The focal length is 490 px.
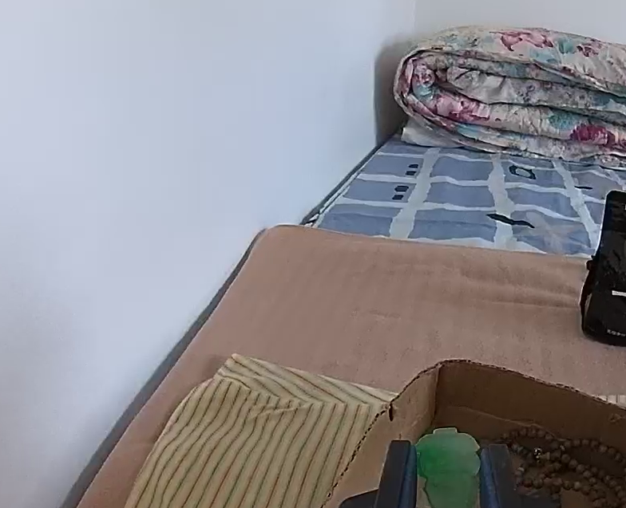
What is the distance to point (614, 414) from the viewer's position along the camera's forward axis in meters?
0.259

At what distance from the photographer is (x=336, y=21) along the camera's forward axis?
0.812m

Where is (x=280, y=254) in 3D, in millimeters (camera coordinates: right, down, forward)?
(-40, -1, 604)

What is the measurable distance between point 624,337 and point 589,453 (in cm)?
19.1

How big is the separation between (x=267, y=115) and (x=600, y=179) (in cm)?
76.5

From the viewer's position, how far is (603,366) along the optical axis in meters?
0.389

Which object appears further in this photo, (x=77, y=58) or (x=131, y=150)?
(x=131, y=150)

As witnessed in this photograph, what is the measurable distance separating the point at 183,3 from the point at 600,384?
1.709 ft

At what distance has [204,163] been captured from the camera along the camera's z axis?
1.660ft

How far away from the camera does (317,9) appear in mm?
724

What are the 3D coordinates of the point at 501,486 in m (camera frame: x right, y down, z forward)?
(0.037, 0.048, 0.087)

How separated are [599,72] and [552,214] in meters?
0.495

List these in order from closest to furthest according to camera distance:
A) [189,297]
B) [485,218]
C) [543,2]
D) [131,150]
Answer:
1. [131,150]
2. [189,297]
3. [485,218]
4. [543,2]

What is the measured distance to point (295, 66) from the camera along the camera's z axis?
0.688 metres

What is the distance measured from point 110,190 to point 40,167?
8.0cm

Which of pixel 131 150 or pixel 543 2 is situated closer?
pixel 131 150

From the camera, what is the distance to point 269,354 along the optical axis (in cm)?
44.3

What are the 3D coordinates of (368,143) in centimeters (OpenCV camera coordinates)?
(12.3, -26.6, 115.6)

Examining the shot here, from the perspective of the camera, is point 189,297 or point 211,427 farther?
point 189,297

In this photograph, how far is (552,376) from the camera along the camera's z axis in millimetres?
384

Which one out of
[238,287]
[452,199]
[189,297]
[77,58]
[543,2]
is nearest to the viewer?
[77,58]

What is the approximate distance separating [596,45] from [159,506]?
4.022 ft

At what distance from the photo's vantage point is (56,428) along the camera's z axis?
319 mm
